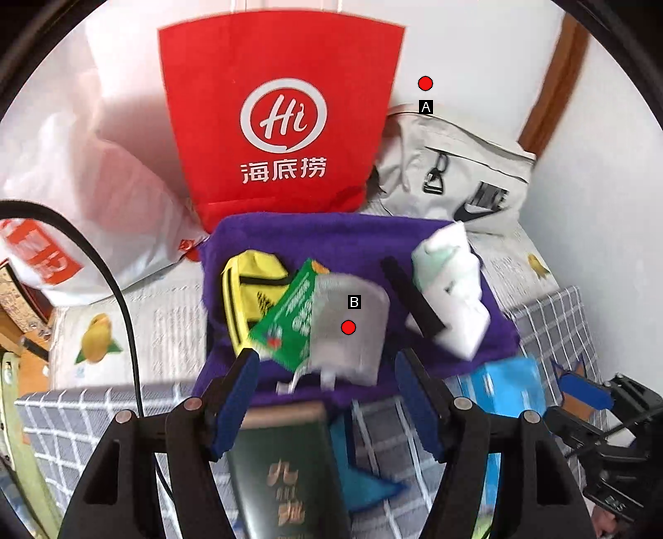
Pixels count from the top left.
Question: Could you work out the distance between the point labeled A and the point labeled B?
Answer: 41.6 centimetres.

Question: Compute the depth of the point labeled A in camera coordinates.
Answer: 30.4 centimetres.

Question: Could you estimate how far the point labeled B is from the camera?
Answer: 23.5 centimetres.

